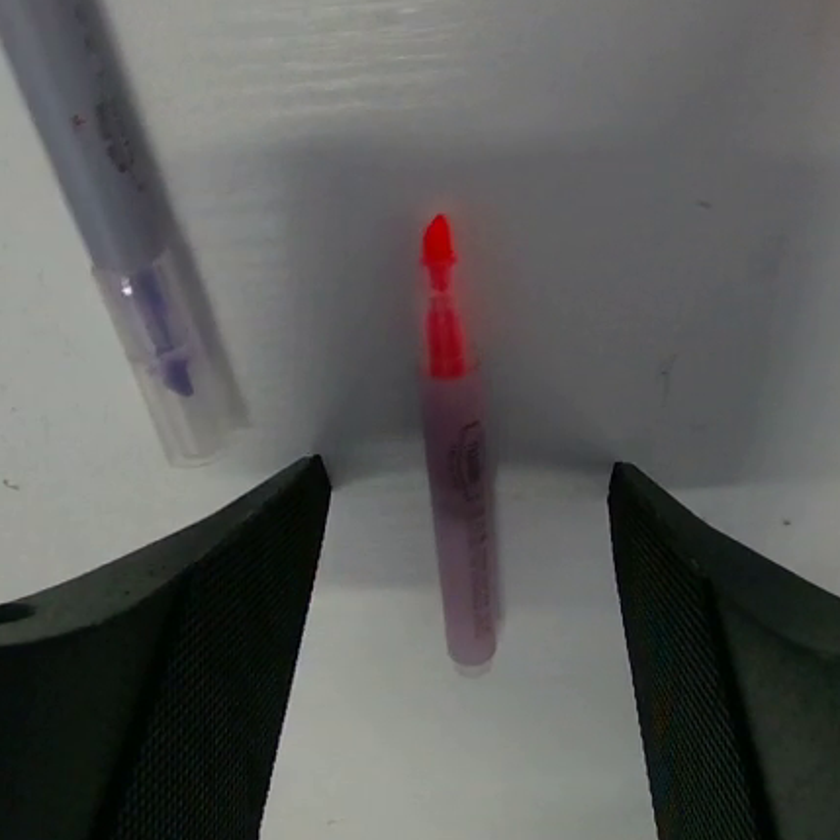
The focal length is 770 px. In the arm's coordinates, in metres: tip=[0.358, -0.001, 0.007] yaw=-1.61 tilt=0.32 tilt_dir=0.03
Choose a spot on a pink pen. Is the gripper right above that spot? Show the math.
Pink pen: pixel (461, 472)
Where the gripper would land: (464, 471)
Offset right in the image: about -0.001 m
Offset up in the image: about 0.000 m
Image right, in the arm's axes = (cos(yaw), sin(yaw)) = (cos(-1.61), sin(-1.61)) = (-0.039, -0.999)
Image up, in the arm's axes = (-sin(yaw), cos(yaw)) = (0.999, -0.039)
Move = offset right * image right + offset up * image up = -0.001 * (-0.039, -0.999) + 0.000 * (0.999, -0.039) = (0.000, 0.001) m
Goal = tip + move = (0.358, -0.001) + (0.000, 0.001) = (0.358, 0.000) m
Distance to move = sqrt(0.000^2 + 0.001^2) = 0.001 m
Lined up (within 0.02 m)? 0.001 < 0.02, so yes
